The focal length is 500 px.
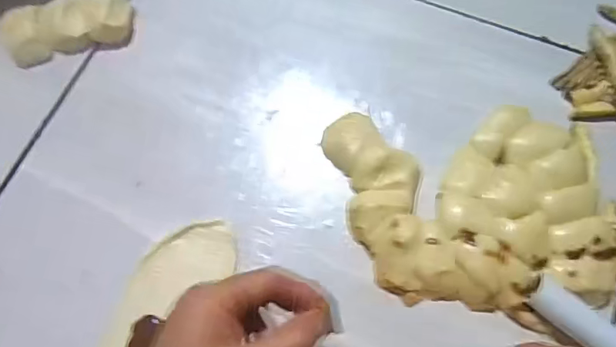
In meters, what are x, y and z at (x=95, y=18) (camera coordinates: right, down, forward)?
(-0.186, -0.139, 0.480)

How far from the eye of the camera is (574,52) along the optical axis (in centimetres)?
43.0

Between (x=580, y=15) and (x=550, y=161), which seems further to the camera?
(x=580, y=15)

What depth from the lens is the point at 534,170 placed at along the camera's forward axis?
0.381 metres

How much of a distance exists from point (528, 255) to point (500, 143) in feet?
0.310

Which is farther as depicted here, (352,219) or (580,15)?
(580,15)

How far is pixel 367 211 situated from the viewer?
0.390 metres

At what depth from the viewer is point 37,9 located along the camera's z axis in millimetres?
482

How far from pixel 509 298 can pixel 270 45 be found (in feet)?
1.017

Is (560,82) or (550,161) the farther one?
(560,82)

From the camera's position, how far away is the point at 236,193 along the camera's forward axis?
0.451 m

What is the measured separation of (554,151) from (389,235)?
0.154m

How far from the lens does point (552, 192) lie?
0.374m

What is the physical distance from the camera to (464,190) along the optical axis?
38.7 cm

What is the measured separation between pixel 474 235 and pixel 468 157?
0.221 ft

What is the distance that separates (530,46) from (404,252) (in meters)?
0.235

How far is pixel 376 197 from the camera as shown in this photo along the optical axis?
39.5cm

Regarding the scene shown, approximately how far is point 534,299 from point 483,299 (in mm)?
38

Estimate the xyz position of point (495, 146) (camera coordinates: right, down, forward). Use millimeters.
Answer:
(157, -22, 394)

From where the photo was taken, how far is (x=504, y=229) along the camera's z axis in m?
0.370

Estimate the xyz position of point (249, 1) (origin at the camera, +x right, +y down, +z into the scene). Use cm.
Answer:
(-5.2, -16.5, 49.1)

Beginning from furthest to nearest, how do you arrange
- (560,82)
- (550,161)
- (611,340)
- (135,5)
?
1. (135,5)
2. (560,82)
3. (550,161)
4. (611,340)

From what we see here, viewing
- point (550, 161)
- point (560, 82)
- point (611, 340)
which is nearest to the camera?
point (611, 340)
